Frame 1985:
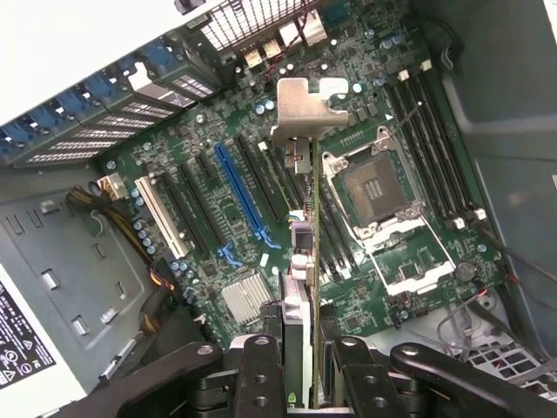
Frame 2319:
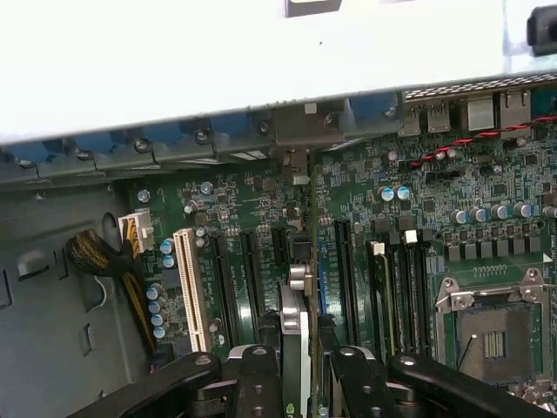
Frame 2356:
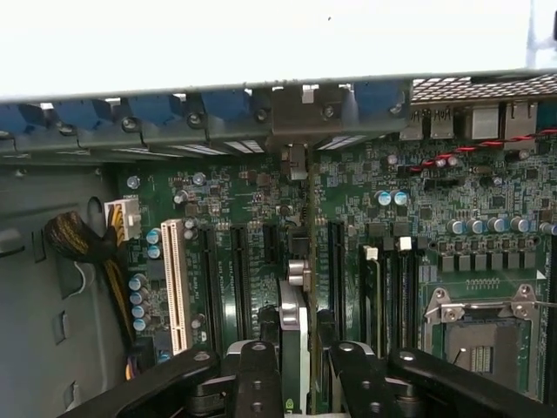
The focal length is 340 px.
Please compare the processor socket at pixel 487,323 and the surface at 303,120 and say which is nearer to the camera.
surface at 303,120
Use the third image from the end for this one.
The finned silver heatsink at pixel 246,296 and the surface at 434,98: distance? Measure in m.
0.259
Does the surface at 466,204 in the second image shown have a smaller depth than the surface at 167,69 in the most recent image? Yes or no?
No.
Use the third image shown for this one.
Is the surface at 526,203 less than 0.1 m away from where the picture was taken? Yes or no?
No.
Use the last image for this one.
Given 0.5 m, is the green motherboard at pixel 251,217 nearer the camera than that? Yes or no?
Yes.
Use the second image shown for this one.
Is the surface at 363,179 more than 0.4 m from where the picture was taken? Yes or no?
No.
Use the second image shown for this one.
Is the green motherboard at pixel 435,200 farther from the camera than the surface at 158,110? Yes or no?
Yes.
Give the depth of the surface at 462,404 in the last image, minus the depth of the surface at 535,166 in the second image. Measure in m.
-0.135
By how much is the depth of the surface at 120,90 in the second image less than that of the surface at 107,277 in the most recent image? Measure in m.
0.136
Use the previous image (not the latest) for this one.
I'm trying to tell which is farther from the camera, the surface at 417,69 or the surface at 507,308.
surface at 507,308
